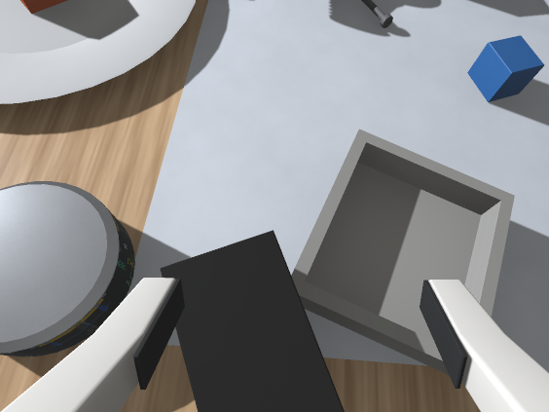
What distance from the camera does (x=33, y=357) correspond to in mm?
204

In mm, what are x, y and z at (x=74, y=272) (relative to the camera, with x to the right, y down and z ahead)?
(-93, 31, 187)

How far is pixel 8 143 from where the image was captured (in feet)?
0.839

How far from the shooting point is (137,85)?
0.917ft

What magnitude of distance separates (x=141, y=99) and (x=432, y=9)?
26.9 centimetres

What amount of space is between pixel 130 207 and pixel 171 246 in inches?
1.45

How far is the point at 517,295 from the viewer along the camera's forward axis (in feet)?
0.725

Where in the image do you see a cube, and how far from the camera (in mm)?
(504, 68), 262 mm

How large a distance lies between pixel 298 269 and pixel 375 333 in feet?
0.174

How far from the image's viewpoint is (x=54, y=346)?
7.45 inches

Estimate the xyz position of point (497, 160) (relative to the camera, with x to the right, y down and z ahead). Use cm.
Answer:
(16.9, -3.5, 26.4)

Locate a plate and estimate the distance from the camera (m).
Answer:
(39, 50), 0.284 m

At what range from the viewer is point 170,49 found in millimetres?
296

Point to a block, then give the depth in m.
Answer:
(253, 349), 0.143 m

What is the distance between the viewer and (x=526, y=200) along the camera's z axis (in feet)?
0.821

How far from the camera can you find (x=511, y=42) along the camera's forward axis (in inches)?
10.66

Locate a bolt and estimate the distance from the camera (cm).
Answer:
(377, 11), 31.4 cm

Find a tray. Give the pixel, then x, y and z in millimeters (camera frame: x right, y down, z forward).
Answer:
(400, 244), at (81, 25, 230)

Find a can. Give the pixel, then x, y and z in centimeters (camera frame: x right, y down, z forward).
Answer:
[25,271], at (-11.4, 3.0, 18.7)
